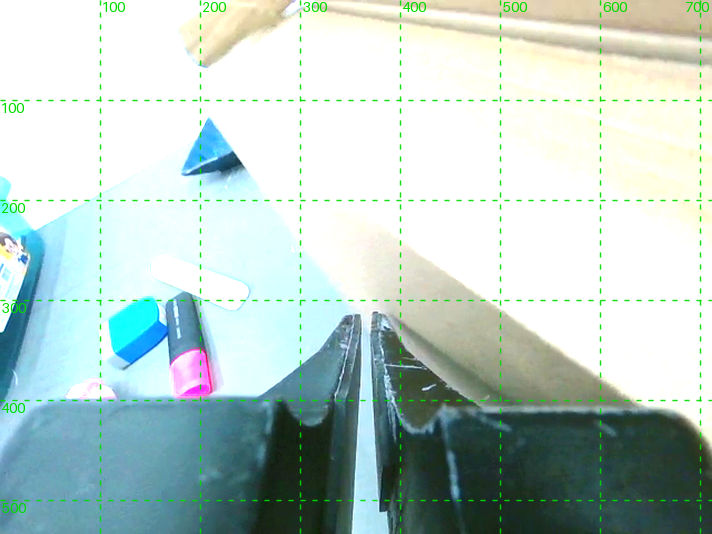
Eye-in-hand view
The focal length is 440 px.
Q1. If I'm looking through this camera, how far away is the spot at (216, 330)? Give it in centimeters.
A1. 34.0cm.

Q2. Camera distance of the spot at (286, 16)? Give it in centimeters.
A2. 17.7cm.

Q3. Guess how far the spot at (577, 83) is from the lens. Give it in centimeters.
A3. 9.4cm.

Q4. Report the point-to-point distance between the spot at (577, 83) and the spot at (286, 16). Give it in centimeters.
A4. 13.0cm.

